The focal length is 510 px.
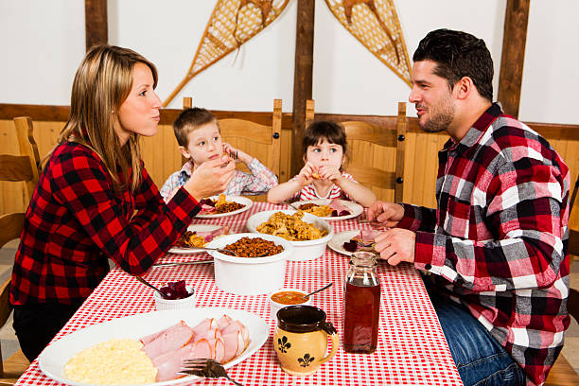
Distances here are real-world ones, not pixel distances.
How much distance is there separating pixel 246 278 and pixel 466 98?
2.82 feet

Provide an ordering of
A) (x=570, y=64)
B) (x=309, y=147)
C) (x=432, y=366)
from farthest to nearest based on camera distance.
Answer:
(x=570, y=64) > (x=309, y=147) > (x=432, y=366)

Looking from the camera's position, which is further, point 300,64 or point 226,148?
point 300,64

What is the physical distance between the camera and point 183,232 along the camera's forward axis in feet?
4.57

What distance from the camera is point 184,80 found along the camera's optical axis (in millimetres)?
3934

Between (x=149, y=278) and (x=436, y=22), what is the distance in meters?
3.17

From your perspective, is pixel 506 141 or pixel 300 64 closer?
pixel 506 141

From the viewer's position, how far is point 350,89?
3887 mm

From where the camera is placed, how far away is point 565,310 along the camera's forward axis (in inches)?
55.3

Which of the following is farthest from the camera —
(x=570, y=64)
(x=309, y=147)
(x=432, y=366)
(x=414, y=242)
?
(x=570, y=64)

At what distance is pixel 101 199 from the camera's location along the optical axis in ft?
4.40

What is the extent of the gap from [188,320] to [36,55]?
12.0 feet

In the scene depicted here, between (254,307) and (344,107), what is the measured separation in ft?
9.57

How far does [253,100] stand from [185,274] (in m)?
2.73

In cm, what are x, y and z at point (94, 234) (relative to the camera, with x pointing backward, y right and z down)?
(-132, -50, 11)

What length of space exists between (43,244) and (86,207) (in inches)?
9.7

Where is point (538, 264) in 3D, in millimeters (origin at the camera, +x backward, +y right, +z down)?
(-1238, 600, 172)

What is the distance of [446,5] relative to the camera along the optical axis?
373 centimetres

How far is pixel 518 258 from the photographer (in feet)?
4.06

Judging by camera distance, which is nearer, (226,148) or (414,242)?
(414,242)

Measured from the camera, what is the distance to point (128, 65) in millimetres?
1504

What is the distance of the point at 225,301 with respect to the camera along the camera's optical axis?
1221 mm

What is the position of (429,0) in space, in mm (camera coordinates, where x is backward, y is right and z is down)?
(-3734, 1020, -1397)
